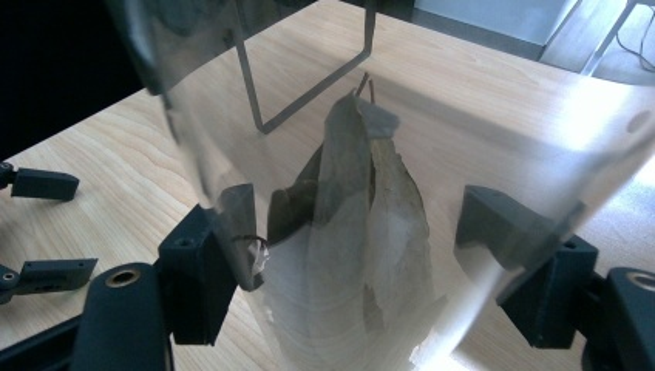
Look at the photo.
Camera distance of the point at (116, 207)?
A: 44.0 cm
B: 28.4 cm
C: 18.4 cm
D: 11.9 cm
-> B
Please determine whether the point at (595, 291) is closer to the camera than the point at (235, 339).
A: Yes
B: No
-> A
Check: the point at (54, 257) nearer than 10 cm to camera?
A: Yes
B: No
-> B
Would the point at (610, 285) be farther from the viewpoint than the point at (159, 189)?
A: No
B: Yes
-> A
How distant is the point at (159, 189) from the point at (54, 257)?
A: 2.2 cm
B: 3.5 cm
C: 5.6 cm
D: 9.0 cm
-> D
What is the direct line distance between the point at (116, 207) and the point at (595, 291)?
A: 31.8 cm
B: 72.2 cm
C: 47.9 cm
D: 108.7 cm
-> A
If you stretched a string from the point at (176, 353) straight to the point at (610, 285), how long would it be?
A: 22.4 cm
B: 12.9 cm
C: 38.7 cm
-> A
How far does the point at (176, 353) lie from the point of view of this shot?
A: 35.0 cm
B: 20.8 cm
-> B
